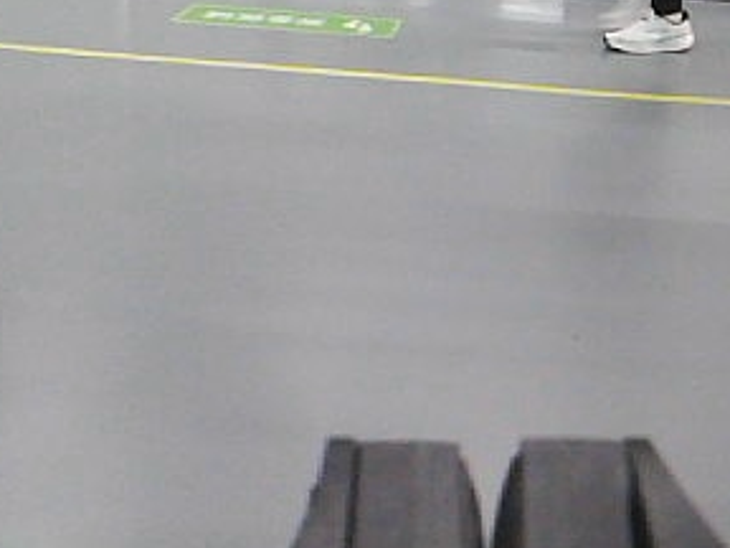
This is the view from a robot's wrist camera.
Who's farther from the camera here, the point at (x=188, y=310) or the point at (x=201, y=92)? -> The point at (x=201, y=92)
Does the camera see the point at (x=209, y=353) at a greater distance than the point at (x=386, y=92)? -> Nope
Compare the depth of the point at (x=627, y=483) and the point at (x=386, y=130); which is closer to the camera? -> The point at (x=627, y=483)
